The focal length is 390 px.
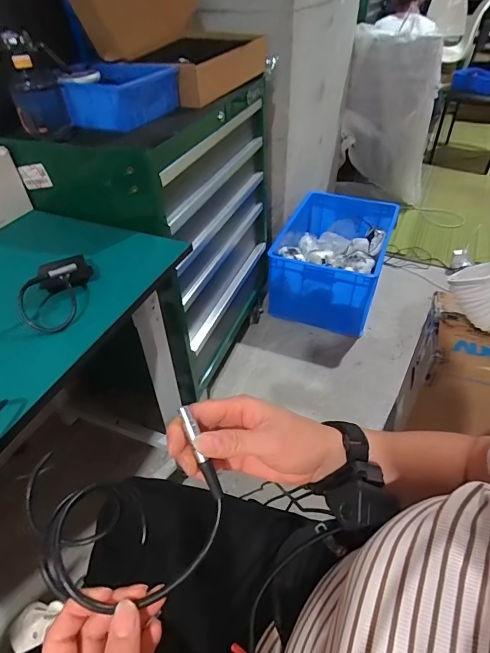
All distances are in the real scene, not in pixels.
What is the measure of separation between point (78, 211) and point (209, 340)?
28.92 inches

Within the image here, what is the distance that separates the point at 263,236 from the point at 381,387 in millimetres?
708

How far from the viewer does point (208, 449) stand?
28.8 cm

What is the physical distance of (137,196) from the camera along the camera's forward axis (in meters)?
0.775

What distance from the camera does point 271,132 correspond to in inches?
57.48

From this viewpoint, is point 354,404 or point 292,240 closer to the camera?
point 354,404

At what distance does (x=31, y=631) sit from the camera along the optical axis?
0.831 meters

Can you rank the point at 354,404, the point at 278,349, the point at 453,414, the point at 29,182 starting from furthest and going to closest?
1. the point at 278,349
2. the point at 354,404
3. the point at 453,414
4. the point at 29,182

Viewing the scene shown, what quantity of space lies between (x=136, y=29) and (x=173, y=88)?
0.679 meters

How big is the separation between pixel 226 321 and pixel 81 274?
3.057ft

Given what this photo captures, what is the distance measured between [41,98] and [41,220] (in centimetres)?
23.2

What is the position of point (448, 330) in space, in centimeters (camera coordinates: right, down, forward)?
(48.1, 0.9, 93.3)

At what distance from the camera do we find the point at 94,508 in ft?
3.066

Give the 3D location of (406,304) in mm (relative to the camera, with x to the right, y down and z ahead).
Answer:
(726, -99, 1770)

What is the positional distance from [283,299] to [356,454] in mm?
1318

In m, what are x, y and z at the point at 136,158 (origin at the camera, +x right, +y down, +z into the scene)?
(-0.197, -0.305, 0.714)

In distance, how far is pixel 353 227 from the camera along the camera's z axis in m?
1.938

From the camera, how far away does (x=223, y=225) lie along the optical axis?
1.281 m

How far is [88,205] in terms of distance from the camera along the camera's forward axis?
0.821m

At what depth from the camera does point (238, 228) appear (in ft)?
4.500

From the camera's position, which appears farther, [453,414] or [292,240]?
[292,240]

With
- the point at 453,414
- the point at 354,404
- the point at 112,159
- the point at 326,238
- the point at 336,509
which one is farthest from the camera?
the point at 326,238
